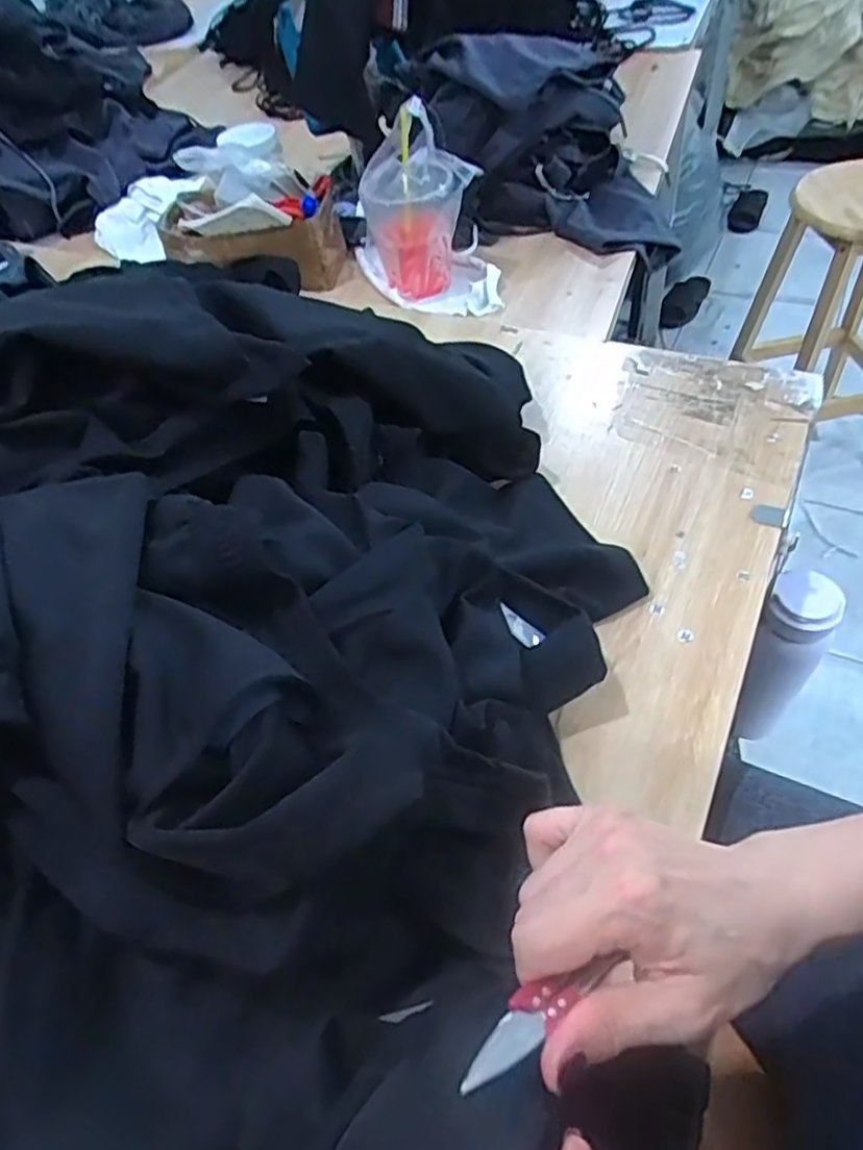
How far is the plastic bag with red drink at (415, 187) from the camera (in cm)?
93.7
